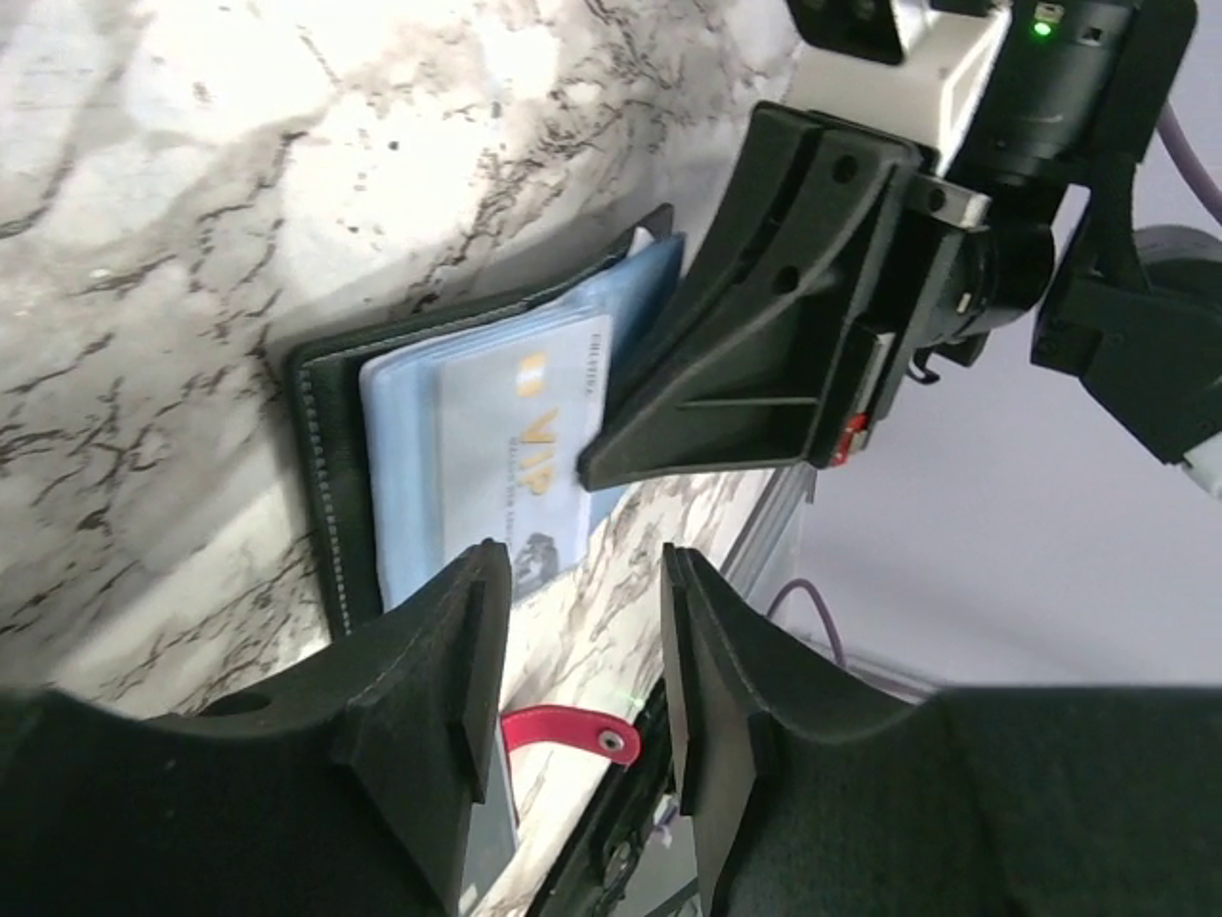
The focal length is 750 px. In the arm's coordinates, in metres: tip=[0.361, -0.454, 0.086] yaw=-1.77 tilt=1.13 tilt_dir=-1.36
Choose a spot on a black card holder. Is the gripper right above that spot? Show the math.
Black card holder: pixel (319, 367)
Where the gripper would land: (384, 500)
Offset right in the picture ≈ -0.006 m
Offset up in the picture ≈ 0.033 m
Picture right, in the arm's axes = (cos(yaw), sin(yaw)) = (cos(-1.77), sin(-1.77)) = (-0.198, -0.980)
Picture up, in the arm's axes = (-sin(yaw), cos(yaw)) = (0.980, -0.198)
Move = offset right × picture right + offset up × picture up = -0.006 × (-0.198, -0.980) + 0.033 × (0.980, -0.198) = (0.034, -0.001) m
Target = tip + move = (0.361, -0.454) + (0.034, -0.001) = (0.395, -0.455) m
Distance to move = √(0.034² + (-0.001)²) = 0.034 m
Lined up (within 0.02 m)? 0.034 ≥ 0.02, so no
